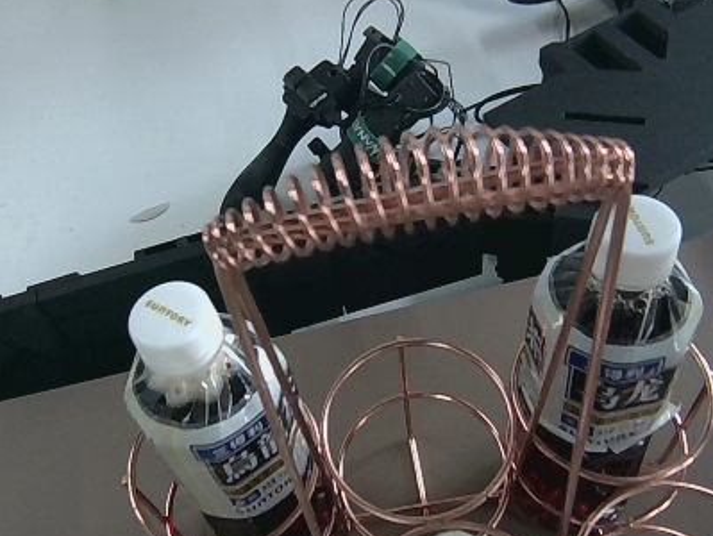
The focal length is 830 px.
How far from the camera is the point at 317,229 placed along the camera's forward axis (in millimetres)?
172

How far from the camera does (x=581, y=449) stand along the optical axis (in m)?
0.270

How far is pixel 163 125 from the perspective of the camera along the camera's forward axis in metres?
0.801

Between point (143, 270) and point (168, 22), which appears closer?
point (143, 270)

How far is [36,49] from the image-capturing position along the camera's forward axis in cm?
88.2

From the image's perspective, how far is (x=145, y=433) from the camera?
312mm

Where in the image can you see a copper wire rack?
(422,190)

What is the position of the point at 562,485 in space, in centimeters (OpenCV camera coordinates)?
(9.9, 10.5, 39.9)

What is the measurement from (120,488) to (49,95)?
0.495 metres

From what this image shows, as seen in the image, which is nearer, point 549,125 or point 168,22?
point 549,125

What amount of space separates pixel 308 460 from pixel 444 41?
22.42 inches

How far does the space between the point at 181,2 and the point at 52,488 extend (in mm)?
583

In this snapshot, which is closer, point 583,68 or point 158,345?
point 158,345

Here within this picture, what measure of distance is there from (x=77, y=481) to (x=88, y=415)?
0.043 metres

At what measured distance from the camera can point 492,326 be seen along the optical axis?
51.9cm

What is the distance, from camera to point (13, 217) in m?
0.756

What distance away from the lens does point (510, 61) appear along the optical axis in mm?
802

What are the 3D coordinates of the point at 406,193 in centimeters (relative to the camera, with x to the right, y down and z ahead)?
(1.0, -1.5, 17.5)
